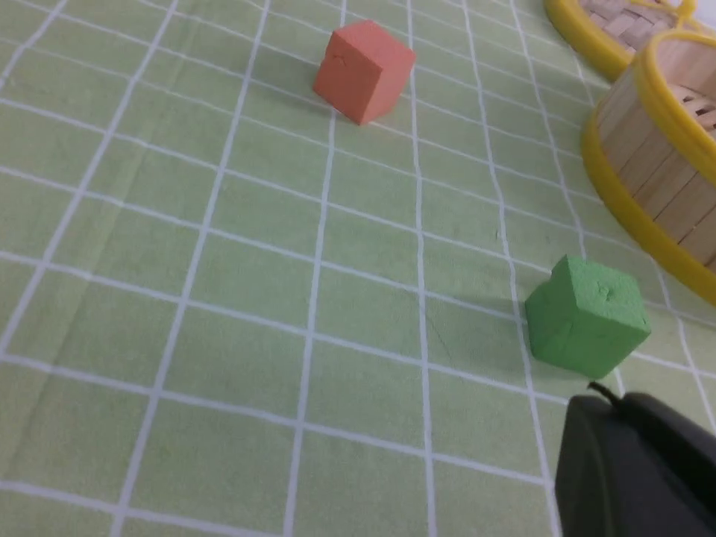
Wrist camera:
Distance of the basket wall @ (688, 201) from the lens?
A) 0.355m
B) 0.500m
A
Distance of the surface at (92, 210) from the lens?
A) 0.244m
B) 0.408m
A
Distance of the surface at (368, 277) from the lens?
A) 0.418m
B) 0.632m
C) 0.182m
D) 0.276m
D
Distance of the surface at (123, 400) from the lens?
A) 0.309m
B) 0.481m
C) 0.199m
C
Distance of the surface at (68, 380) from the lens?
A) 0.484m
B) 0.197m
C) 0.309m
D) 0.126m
B
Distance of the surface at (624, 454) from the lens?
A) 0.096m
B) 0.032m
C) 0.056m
A
